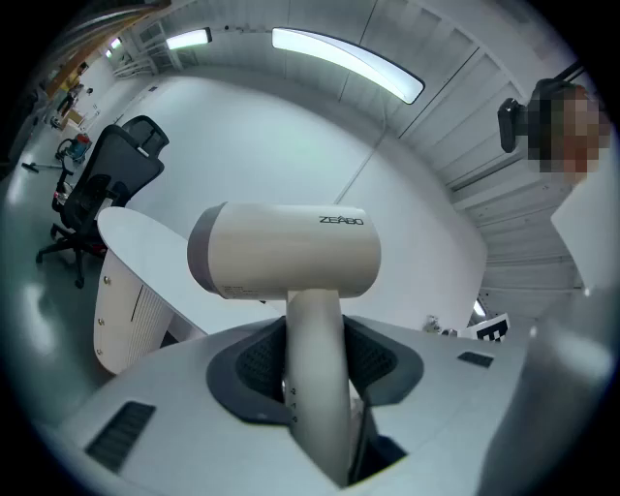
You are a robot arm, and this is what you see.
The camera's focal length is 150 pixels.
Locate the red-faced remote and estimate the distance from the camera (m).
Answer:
red-faced remote not found
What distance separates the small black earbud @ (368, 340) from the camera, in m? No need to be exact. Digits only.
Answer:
not found
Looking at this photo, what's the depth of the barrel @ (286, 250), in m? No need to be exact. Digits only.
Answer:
0.09
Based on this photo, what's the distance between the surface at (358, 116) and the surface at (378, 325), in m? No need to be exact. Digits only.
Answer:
1.67
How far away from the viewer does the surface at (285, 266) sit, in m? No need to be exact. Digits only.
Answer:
0.09
